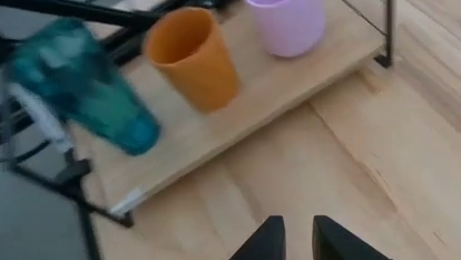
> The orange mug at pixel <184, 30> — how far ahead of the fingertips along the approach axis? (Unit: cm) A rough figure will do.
37 centimeters
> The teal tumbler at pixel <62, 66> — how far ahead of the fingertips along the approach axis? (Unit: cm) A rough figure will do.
26 centimeters
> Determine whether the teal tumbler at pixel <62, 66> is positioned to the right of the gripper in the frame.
no
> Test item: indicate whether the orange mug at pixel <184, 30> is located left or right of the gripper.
left
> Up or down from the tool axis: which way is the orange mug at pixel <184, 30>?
up
